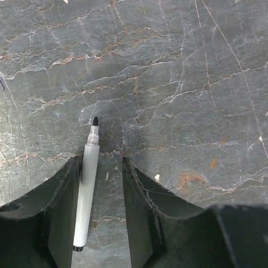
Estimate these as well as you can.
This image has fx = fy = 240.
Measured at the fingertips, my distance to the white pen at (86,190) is 20 mm.
